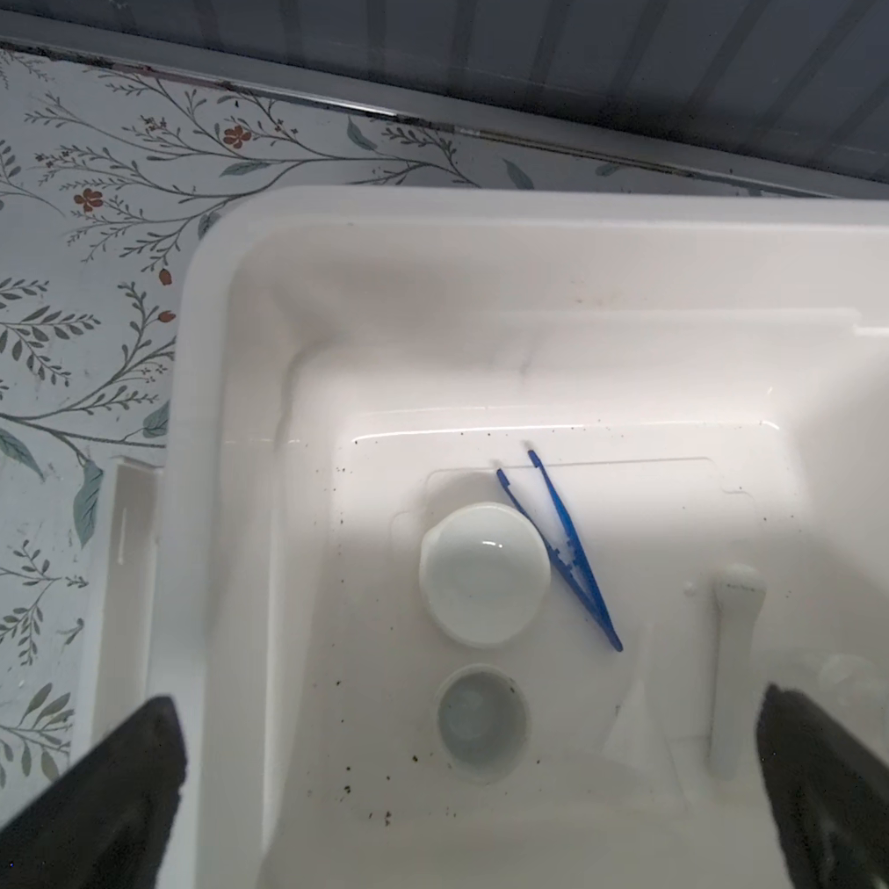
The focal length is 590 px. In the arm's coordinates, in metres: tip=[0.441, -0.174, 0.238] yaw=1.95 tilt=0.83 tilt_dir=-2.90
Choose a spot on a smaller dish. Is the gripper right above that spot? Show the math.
Smaller dish: pixel (481, 761)
Going straight down, the gripper lands at: (404, 661)
Error right in the picture ≈ 0.034 m
Error up in the picture ≈ -0.037 m
Picture right, in the arm's axes = (cos(yaw), sin(yaw)) = (cos(1.95), sin(1.95)) = (-0.370, 0.929)
Picture up, in the arm's axes = (-sin(yaw), cos(yaw)) = (-0.929, -0.370)
Move = error right * picture right + error up * picture up = 0.034 * (-0.370, 0.929) + (-0.037) * (-0.929, -0.370) = (0.022, 0.045) m
Goal = tip + move = (0.441, -0.174) + (0.022, 0.045) = (0.463, -0.129) m
Distance to move = sqrt(0.022^2 + 0.045^2) = 0.050 m
Lined up (within 0.02 m)? 0.050 >= 0.02, so no
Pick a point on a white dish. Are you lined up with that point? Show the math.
White dish: pixel (481, 574)
Going straight down, the gripper lands at: (404, 661)
Error right in the picture ≈ 0.036 m
Error up in the picture ≈ 0.037 m
Picture right, in the arm's axes = (cos(yaw), sin(yaw)) = (cos(1.95), sin(1.95)) = (-0.370, 0.929)
Picture up, in the arm's axes = (-sin(yaw), cos(yaw)) = (-0.929, -0.370)
Move = error right * picture right + error up * picture up = 0.036 * (-0.370, 0.929) + 0.037 * (-0.929, -0.370) = (-0.048, 0.020) m
Goal = tip + move = (0.441, -0.174) + (-0.048, 0.020) = (0.393, -0.154) m
Distance to move = sqrt((-0.048)^2 + 0.020^2) = 0.052 m
Lined up (within 0.02 m)? 0.052 >= 0.02, so no
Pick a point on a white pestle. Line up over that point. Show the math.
White pestle: pixel (732, 675)
Going straight down, the gripper lands at: (404, 661)
Error right in the picture ≈ 0.175 m
Error up in the picture ≈ -0.009 m
Picture right, in the arm's axes = (cos(yaw), sin(yaw)) = (cos(1.95), sin(1.95)) = (-0.370, 0.929)
Picture up, in the arm's axes = (-sin(yaw), cos(yaw)) = (-0.929, -0.370)
Move = error right * picture right + error up * picture up = 0.175 * (-0.370, 0.929) + (-0.009) * (-0.929, -0.370) = (-0.056, 0.166) m
Goal = tip + move = (0.441, -0.174) + (-0.056, 0.166) = (0.385, -0.008) m
Distance to move = sqrt((-0.056)^2 + 0.166^2) = 0.175 m
Lined up to begin with (within 0.02 m)? 0.175 >= 0.02, so no
